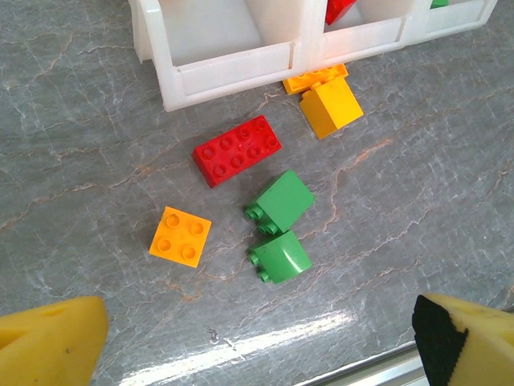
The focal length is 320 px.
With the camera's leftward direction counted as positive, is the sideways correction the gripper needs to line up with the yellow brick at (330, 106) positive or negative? negative
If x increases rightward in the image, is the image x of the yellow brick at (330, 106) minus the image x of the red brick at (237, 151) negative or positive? positive
